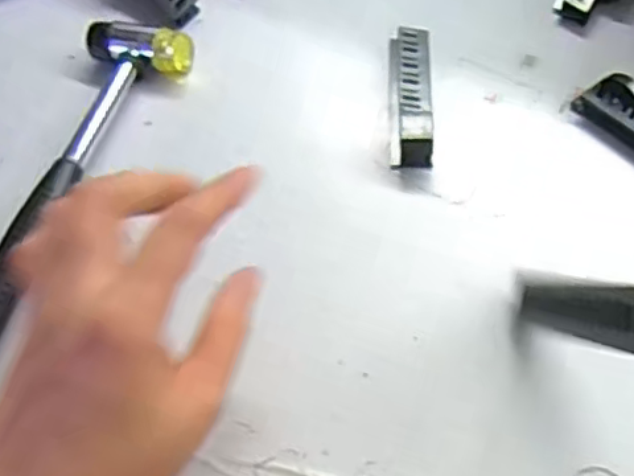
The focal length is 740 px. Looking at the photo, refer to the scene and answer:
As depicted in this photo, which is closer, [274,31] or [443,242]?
[443,242]

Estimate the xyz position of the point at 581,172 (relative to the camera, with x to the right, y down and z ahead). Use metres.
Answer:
(0.140, -0.035, 0.381)

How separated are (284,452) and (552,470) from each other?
0.11m

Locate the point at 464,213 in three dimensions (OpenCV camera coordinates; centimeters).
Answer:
(7.6, -1.3, 37.5)

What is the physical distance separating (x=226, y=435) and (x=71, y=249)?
10.4cm

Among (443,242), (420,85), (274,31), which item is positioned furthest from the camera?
(274,31)

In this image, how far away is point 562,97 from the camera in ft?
1.35

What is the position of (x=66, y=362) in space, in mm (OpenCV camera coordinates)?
(-85, 43, 260)

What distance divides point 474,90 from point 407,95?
4.4 cm

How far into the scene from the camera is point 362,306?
1.143 ft

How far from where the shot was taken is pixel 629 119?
384mm

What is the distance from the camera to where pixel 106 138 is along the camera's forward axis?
1.363 feet

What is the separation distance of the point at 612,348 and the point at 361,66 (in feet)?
0.73

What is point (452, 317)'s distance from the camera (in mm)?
341

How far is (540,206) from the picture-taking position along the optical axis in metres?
0.37

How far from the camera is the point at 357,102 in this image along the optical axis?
0.43m

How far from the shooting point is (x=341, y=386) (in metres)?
0.33

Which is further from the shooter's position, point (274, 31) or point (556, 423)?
point (274, 31)

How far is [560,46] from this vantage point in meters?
0.44

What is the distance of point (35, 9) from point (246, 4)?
13.7 centimetres

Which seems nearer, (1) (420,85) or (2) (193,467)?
(2) (193,467)

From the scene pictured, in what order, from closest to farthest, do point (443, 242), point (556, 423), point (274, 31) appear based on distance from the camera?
point (556, 423) → point (443, 242) → point (274, 31)

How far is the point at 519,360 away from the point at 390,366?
59 millimetres
